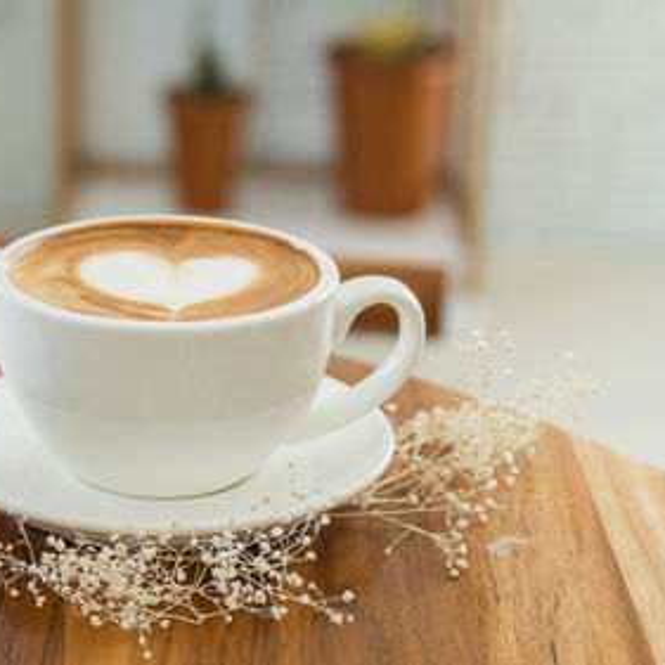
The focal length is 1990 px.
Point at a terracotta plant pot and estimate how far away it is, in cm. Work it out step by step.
Pixel: (391, 128)
Opposite edges: (386, 214), (396, 60)
Apparent span = sqrt((396 - 386)**2 + (214 - 60)**2) = 154 px
Actual span ~ 12.8 cm
Depth = focal length * actual span / apparent span = 1990 * 12.8 / 154 = 165.4 cm
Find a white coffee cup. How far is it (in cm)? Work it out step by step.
Pixel: (192, 377)
Opposite edges: (13, 391), (415, 358)
Apparent span = sqrt((415 - 13)**2 + (391 - 358)**2) = 403 px
Actual span ~ 12.8 cm
Depth = focal length * actual span / apparent span = 1990 * 12.8 / 403 = 63.2 cm
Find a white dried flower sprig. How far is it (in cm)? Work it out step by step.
Pixel: (270, 559)
Opposite edges: (15, 597), (597, 389)
Apparent span = sqrt((597 - 15)**2 + (597 - 389)**2) = 618 px
Actual span ~ 19.9 cm
Depth = focal length * actual span / apparent span = 1990 * 19.9 / 618 = 64.1 cm
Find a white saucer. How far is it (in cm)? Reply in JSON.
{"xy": [79, 507], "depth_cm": 64.5}
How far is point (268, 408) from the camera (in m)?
0.637
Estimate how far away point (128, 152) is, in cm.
189.4
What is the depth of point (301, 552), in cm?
65.1
